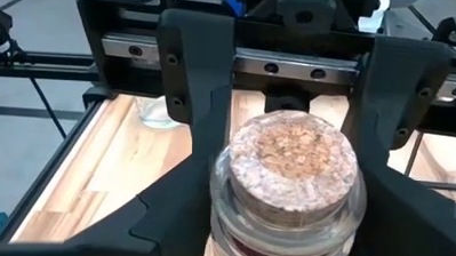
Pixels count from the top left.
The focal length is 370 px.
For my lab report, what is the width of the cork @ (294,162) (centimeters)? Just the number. 2.9
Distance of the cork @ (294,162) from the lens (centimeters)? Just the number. 8.6
